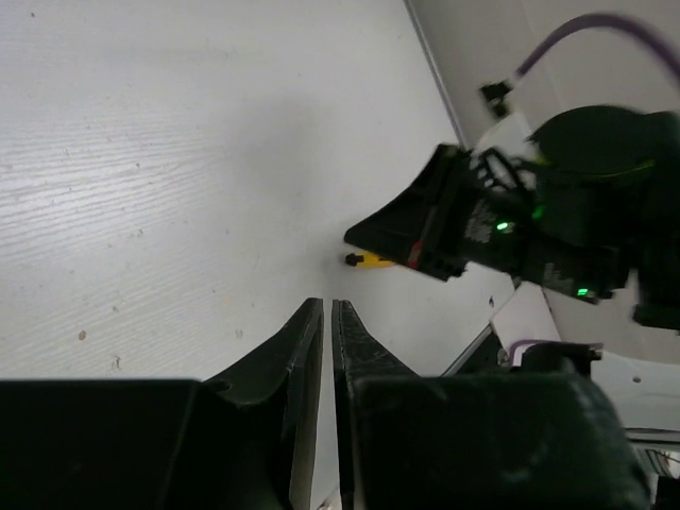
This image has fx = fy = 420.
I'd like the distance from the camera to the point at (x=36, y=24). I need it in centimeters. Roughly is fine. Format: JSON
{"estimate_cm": 28}

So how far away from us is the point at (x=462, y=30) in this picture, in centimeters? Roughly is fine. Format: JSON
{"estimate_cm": 66}

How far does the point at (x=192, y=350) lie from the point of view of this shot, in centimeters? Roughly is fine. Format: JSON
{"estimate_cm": 30}

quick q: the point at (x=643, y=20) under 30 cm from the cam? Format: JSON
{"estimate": false}

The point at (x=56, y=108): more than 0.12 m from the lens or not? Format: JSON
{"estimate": true}

